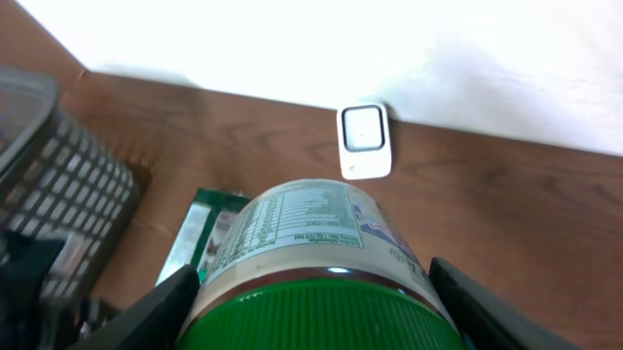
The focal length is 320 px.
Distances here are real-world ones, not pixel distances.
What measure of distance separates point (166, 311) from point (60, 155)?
522 millimetres

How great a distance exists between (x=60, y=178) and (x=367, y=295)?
0.57 meters

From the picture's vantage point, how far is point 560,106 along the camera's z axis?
1.619 feet

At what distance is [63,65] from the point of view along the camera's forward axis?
853 millimetres

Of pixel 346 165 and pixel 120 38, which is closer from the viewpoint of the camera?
pixel 346 165

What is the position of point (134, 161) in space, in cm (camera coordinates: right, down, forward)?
(-39.3, -2.6, 71.2)

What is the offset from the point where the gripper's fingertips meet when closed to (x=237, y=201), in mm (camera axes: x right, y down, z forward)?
(-139, 20, 519)

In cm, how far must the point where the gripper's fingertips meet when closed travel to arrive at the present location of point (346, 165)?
47.7

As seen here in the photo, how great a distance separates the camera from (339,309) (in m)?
0.06

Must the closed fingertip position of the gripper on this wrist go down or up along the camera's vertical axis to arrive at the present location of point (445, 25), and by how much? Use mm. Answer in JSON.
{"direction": "up", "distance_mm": 243}

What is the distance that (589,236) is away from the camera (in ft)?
1.62

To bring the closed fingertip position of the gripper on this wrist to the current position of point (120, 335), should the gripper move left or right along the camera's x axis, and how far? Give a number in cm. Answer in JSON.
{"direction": "left", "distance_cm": 3.5}

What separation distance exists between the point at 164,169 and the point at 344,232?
68.9 centimetres

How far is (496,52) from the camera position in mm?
450

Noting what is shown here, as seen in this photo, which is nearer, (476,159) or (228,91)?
(476,159)

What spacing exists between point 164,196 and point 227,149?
0.16 metres

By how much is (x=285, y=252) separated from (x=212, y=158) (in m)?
0.64

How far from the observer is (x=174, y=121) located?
2.453ft

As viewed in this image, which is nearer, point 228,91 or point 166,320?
point 166,320

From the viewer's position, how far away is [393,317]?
0.205 feet

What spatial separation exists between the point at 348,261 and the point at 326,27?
50.7 centimetres

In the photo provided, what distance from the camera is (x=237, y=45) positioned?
61.1cm

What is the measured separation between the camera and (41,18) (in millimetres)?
754

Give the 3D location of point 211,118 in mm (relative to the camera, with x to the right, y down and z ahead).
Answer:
(-225, -129, 734)

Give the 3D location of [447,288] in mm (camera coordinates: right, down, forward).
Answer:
(36, 30, 81)

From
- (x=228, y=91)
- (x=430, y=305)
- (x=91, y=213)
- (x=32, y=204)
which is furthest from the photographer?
(x=228, y=91)

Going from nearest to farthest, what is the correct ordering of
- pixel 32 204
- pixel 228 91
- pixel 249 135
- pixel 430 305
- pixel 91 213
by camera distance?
pixel 430 305 → pixel 32 204 → pixel 91 213 → pixel 249 135 → pixel 228 91
